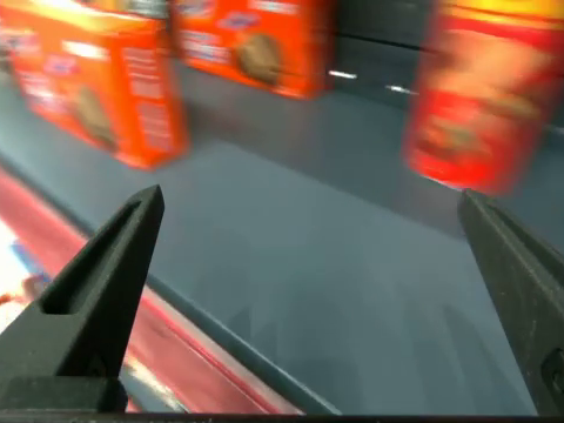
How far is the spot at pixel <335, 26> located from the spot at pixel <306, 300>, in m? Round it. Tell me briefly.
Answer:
About 0.29 meters, straight-line.
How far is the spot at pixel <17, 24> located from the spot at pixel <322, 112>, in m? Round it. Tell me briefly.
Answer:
About 0.26 meters, straight-line.
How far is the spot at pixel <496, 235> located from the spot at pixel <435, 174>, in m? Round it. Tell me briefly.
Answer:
About 0.21 meters, straight-line.
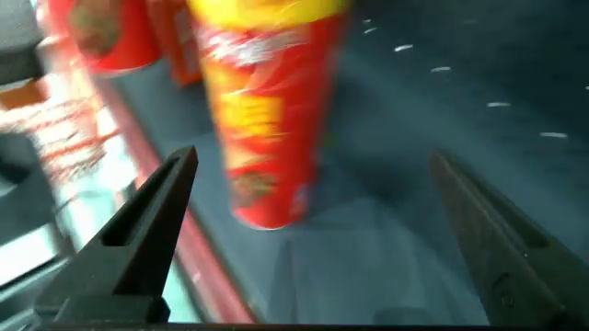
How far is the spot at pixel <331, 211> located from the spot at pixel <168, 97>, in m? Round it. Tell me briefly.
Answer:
About 0.22 meters, straight-line.
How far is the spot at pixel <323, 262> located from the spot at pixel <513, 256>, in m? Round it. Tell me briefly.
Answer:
About 0.18 meters, straight-line.
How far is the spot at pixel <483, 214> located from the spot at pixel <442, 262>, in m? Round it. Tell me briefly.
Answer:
About 0.19 meters, straight-line.
